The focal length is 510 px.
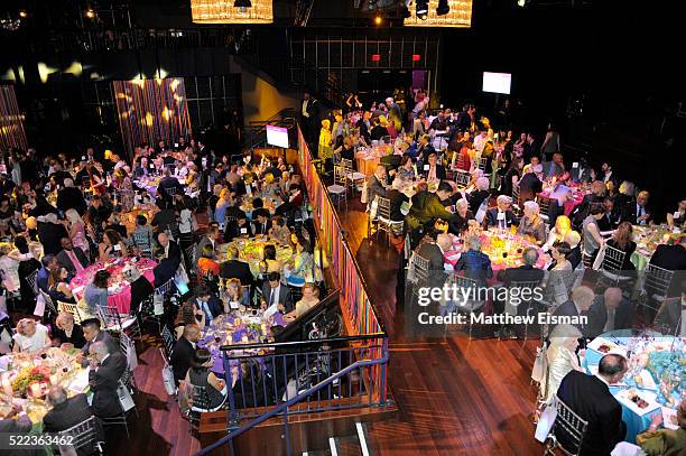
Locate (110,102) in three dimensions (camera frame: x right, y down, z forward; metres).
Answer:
(-7.62, -4.11, 16.86)

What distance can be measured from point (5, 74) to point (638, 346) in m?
16.3

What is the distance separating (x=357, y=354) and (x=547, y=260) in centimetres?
287

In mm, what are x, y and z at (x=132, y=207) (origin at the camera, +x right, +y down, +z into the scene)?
(-4363, -419, 10688)

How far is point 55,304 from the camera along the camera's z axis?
6961 mm

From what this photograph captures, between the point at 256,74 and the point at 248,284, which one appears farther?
the point at 256,74

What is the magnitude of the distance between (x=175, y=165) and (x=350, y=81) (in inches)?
437

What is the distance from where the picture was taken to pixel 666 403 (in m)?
4.42

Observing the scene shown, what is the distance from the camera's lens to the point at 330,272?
8.50m

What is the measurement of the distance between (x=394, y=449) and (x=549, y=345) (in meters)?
1.81

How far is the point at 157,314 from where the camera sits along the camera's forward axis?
24.7ft

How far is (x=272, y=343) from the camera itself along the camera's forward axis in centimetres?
446

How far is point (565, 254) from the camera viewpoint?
6496 mm

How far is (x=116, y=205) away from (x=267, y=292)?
5.29 metres

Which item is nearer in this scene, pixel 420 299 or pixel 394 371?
pixel 394 371

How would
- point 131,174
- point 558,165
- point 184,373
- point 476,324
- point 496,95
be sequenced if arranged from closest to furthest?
point 184,373, point 476,324, point 558,165, point 131,174, point 496,95

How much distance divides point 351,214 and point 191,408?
240 inches

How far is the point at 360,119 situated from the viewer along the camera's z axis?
1627 centimetres

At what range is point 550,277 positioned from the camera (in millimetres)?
6383

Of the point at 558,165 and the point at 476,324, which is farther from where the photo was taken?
the point at 558,165

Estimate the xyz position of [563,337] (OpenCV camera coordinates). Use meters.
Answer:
(2.05, 1.02, 4.79)

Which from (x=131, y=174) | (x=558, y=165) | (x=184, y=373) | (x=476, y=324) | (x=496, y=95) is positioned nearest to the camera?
(x=184, y=373)

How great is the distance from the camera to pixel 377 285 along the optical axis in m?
7.87
